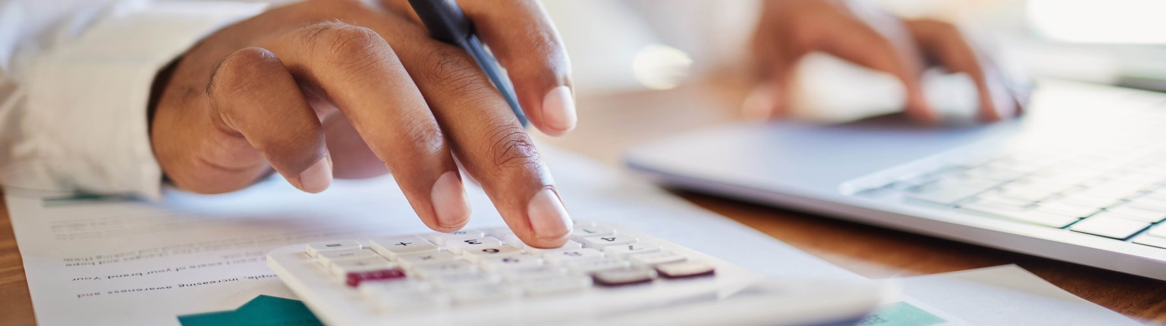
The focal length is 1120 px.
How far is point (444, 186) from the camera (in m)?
0.266
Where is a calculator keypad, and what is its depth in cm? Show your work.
Position in the image: (495, 266)
Edge pixels: (309, 255), (711, 266)
Apparent size = sqrt((711 - 309)**2 + (266 - 255)**2) = 402 px
Actual size ~ 8.5 cm
Distance from the camera = focal length * actual size / apparent size = 1120 * 8.5 / 402 = 23.7 cm
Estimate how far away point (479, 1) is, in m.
0.322
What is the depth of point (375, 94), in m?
0.274
